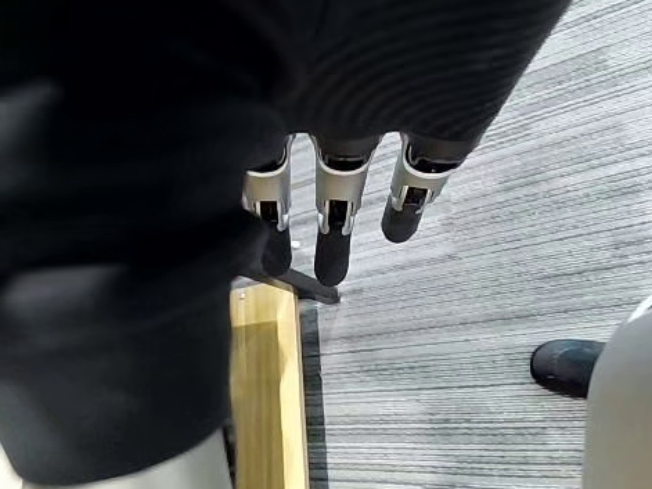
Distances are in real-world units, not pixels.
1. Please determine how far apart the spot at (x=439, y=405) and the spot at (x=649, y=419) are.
43.5cm
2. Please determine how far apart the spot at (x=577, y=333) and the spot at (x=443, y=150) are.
48.5cm
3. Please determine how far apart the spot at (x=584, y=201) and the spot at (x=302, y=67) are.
57.6cm
